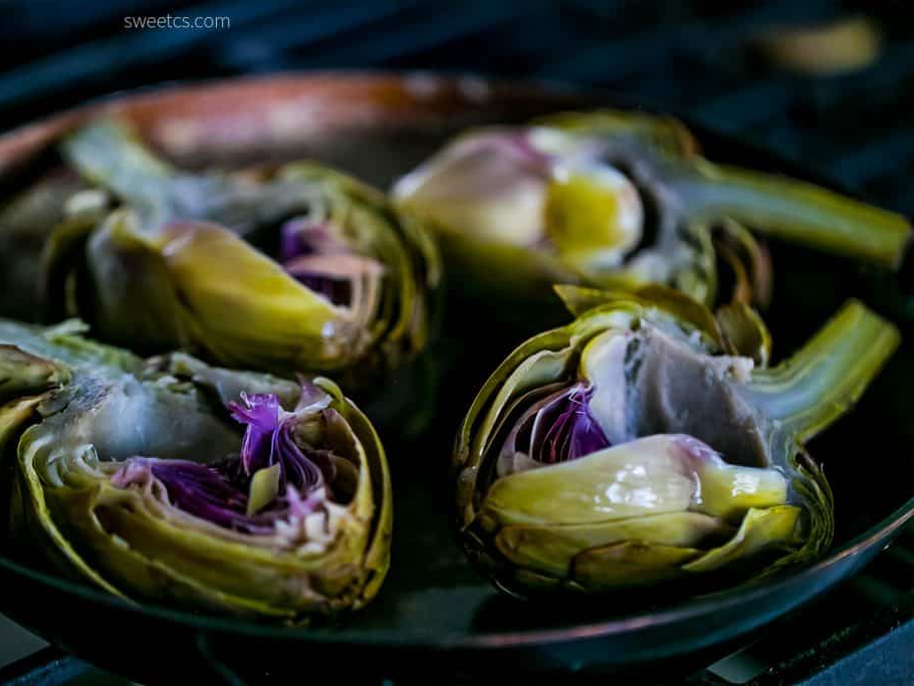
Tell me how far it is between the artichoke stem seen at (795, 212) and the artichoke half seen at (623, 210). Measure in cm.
4.8 cm
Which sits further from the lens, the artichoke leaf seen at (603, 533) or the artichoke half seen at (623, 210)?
the artichoke half
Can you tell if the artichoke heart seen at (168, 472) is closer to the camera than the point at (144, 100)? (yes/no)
yes
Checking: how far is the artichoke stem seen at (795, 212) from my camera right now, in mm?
473 mm
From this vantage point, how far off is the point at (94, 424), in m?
0.396 m
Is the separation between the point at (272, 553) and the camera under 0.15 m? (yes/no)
no
